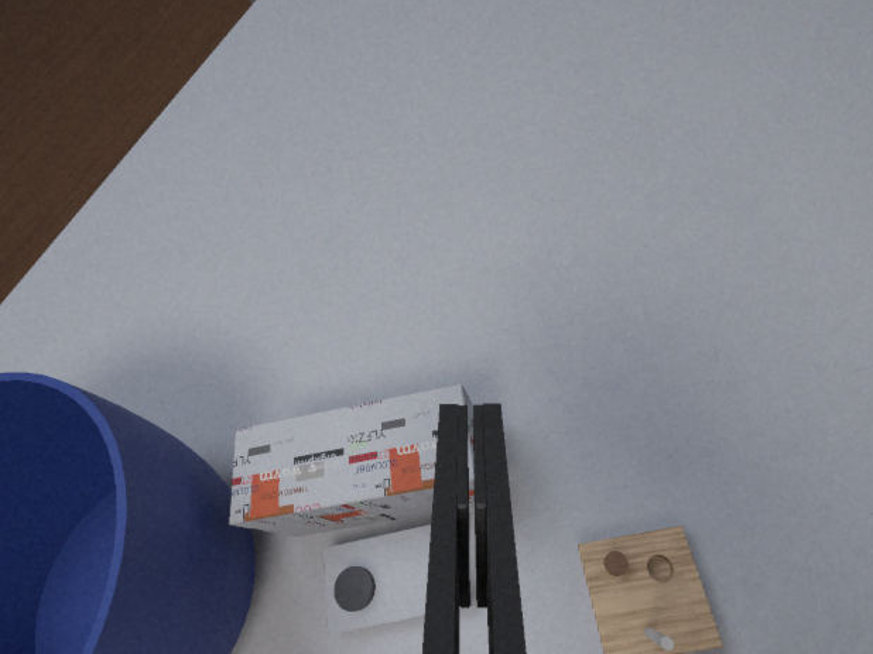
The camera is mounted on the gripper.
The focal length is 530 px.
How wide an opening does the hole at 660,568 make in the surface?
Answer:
Approx. 0.6 in.
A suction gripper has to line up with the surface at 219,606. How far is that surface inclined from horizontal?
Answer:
Approx. 80 deg.
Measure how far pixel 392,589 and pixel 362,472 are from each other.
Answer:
Approx. 3.4 in.
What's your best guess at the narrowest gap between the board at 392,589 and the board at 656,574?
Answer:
Approx. 2.8 in.
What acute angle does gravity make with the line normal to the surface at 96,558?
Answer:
Approx. 0 deg.
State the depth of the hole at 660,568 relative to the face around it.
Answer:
Approx. 0.5 in.
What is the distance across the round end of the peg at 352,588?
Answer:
Approx. 1.0 in.
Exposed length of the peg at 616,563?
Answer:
Approx. 0.3 in.
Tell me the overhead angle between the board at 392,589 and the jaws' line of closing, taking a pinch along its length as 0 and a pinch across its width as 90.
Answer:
Approx. 10 deg.
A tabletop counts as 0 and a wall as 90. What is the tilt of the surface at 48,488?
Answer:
Approx. 76 deg.
